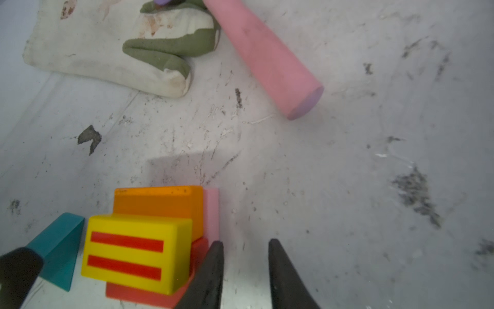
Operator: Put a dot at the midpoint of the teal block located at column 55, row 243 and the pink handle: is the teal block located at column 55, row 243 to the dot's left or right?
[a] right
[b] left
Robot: [b]
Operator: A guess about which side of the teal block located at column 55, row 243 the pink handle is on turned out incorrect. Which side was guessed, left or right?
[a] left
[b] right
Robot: [a]
